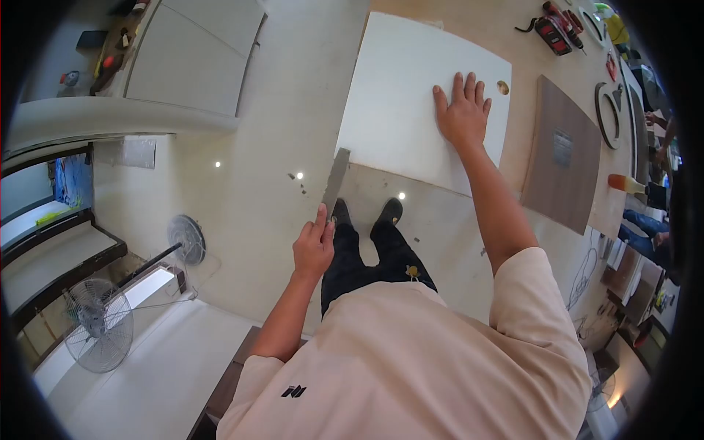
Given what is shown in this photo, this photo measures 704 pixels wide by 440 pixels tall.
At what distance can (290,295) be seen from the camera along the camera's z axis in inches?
16.39

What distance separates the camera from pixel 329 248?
1.466ft

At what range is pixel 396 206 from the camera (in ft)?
3.90

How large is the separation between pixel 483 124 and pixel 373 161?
236mm

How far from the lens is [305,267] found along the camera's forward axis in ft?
1.41

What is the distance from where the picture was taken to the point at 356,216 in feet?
4.04

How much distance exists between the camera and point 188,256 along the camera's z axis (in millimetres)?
1383

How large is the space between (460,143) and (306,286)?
1.290 feet

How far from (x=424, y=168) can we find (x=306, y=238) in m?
0.26

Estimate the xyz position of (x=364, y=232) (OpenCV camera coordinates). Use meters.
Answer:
(0.110, 0.056, 1.234)

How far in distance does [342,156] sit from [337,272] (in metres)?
0.39

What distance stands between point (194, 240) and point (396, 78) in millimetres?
1584

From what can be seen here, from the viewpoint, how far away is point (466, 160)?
0.34 meters

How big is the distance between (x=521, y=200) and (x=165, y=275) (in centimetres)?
209.9

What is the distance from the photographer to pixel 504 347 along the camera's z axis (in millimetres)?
168

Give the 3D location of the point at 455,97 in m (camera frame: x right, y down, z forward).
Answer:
(0.214, -0.238, 0.345)

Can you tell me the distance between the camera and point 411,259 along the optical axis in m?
0.76

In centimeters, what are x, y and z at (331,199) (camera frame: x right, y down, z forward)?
(-2.4, -4.2, 43.1)
